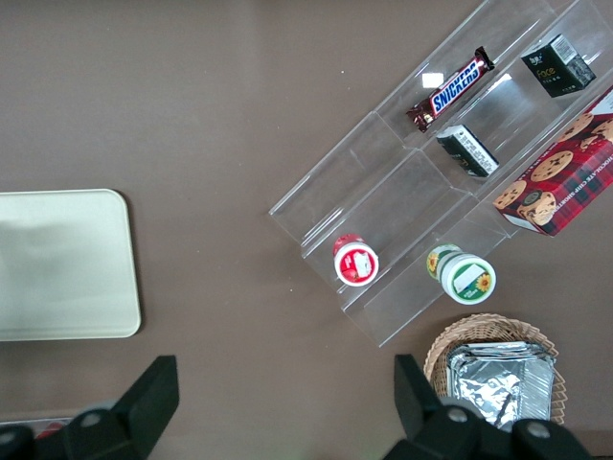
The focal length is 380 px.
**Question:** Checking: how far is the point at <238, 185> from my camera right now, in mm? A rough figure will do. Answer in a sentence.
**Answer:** The distance between the lens and the point at <238, 185> is 611 mm.

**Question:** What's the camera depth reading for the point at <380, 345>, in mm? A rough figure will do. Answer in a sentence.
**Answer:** The camera's distance to the point at <380, 345> comes out to 604 mm.

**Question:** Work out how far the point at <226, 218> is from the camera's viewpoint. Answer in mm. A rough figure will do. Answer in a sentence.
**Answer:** Measured from the camera, the point at <226, 218> is 622 mm away.

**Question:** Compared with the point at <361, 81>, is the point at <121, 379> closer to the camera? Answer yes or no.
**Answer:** No.

